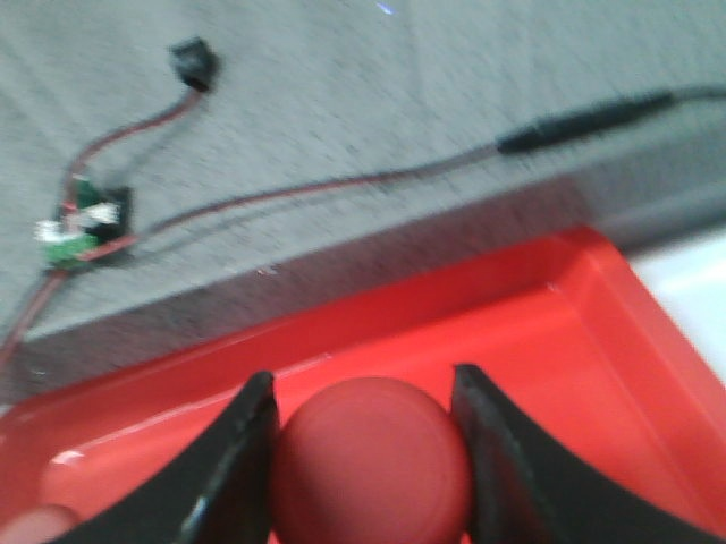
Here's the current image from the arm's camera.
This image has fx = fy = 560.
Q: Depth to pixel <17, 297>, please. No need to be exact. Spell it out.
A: Twenty-five centimetres
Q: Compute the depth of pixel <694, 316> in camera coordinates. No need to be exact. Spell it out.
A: Twenty-seven centimetres
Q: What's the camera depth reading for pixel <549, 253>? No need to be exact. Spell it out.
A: Twenty-seven centimetres
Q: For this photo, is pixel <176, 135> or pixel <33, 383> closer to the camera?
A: Pixel <33, 383>
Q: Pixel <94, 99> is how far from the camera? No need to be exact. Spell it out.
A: Thirty-five centimetres
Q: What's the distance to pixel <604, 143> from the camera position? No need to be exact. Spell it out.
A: Twenty-three centimetres
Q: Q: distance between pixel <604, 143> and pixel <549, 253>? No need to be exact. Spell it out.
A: Seven centimetres
